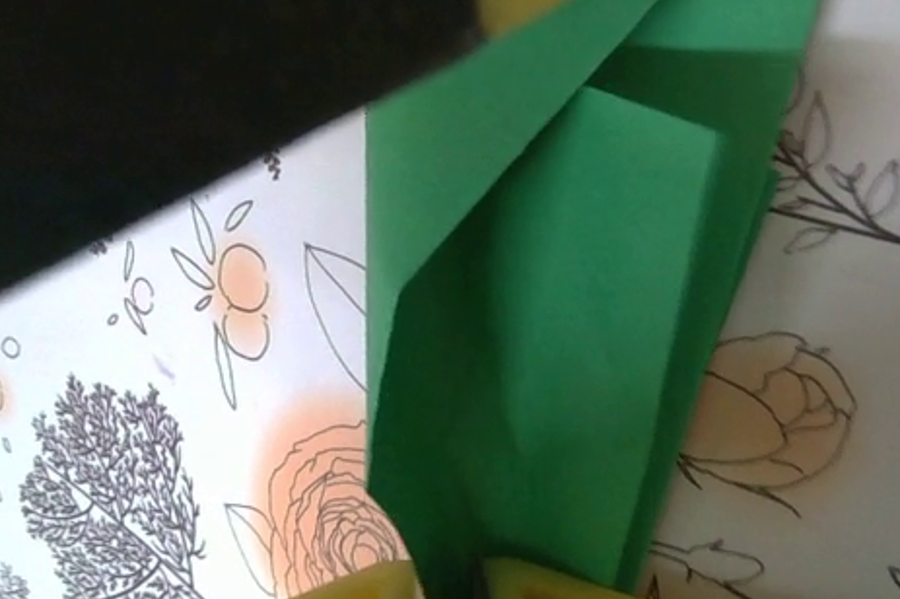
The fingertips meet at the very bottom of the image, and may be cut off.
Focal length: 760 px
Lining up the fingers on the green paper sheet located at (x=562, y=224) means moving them 1.1cm to the right and 4.6cm up.
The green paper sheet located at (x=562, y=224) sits 7.8cm from the camera.
